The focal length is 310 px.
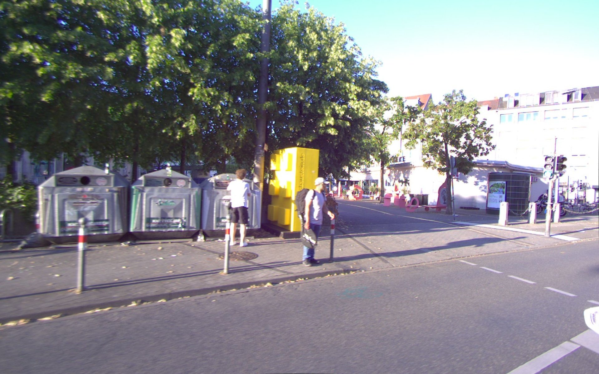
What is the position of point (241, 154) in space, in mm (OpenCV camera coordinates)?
(-2191, -1224, 11230)

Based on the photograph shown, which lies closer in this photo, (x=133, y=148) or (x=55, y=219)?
(x=55, y=219)

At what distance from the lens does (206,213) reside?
745cm

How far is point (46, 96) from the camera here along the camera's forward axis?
605 cm

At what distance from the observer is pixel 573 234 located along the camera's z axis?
1191cm

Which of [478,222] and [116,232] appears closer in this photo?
[116,232]

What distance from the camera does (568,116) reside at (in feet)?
171

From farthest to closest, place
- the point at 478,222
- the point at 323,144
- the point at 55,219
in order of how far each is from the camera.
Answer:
the point at 478,222 → the point at 323,144 → the point at 55,219

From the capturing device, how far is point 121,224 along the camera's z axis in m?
6.64

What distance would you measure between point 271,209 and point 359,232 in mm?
2801

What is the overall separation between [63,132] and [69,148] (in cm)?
123

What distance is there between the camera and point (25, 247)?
5960mm

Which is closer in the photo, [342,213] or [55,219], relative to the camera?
[55,219]

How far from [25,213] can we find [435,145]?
20038mm

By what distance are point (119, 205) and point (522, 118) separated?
66885mm

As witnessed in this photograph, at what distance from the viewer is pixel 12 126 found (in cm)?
730

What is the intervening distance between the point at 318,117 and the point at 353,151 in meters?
2.44

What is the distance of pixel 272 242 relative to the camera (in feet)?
25.2

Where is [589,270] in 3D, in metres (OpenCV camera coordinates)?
(5.75, 1.55, 6.15)

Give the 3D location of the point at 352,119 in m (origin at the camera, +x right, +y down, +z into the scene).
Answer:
(1.71, -2.28, 10.43)

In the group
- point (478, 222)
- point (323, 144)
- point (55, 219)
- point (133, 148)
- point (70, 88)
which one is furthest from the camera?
point (478, 222)

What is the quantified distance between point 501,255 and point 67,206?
971 centimetres

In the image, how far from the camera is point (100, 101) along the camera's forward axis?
24.9 feet
